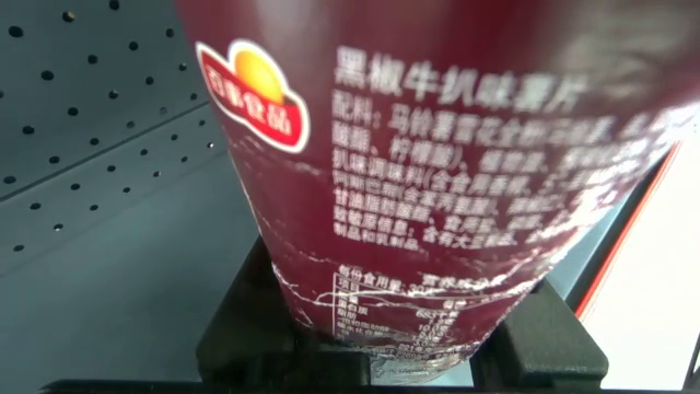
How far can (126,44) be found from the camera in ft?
0.70

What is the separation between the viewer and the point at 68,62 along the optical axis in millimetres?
197

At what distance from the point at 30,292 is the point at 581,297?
0.39 metres

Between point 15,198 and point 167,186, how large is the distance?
0.09 meters

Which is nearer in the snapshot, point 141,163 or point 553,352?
point 553,352

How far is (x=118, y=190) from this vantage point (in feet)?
0.85

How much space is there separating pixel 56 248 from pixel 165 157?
3.80 inches

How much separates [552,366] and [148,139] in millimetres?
273

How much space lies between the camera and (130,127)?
242 millimetres

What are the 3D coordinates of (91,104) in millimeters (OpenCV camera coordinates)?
(-158, -60, 217)

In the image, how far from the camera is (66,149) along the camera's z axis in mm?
220

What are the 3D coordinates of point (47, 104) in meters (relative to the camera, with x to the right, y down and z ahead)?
(-0.172, -0.055, 0.201)

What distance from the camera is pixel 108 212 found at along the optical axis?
0.860 feet

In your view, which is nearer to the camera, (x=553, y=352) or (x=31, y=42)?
(x=553, y=352)

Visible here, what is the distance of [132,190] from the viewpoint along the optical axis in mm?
267

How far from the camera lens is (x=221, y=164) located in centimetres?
31.3

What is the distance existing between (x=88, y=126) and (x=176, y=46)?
0.248 ft

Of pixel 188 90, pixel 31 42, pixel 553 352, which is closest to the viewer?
pixel 553 352

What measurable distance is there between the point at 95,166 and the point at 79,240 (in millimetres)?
60

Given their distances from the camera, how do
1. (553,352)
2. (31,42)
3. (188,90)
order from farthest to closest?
1. (188,90)
2. (31,42)
3. (553,352)

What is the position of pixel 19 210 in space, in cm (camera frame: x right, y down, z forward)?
(-20.5, 0.6, 22.0)

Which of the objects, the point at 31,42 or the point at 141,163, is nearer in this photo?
the point at 31,42

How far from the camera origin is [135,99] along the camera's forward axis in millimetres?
234
